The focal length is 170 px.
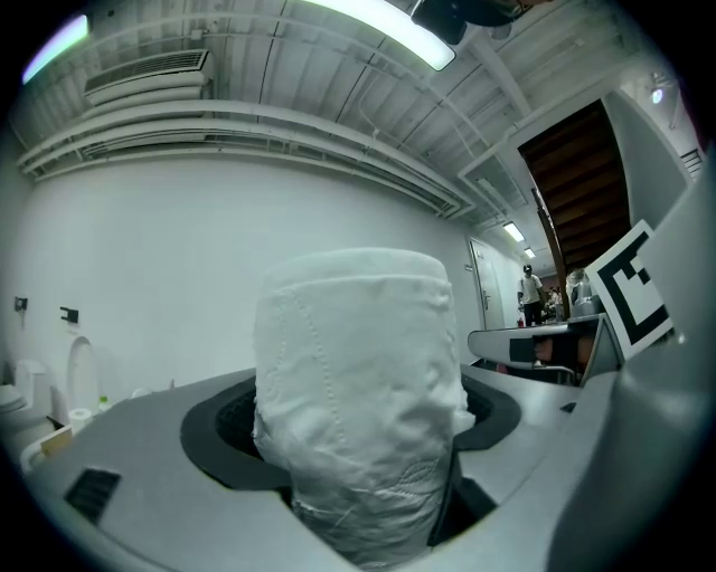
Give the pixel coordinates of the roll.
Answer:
[356, 413]

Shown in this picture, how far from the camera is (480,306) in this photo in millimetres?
2540

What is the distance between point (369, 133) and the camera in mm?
1473

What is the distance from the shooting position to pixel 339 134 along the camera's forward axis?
3.849ft

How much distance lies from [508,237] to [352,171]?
17.052ft

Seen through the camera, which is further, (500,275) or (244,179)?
(500,275)

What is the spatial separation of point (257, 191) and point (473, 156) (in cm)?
231.6

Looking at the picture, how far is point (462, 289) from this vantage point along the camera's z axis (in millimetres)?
2341

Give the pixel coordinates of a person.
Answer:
(530, 294)

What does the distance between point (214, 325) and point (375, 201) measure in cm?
195.2

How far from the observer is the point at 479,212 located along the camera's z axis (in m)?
2.67

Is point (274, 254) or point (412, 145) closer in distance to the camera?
point (274, 254)

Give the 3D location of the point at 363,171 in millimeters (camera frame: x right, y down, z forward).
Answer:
(57, -1240, 1636)

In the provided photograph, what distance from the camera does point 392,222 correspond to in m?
1.90

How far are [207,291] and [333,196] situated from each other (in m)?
1.40

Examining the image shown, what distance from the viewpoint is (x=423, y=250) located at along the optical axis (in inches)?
81.01

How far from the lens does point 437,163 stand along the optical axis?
6.102 feet

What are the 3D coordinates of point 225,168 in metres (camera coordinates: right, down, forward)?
(-1.210, -1.074, 1.123)
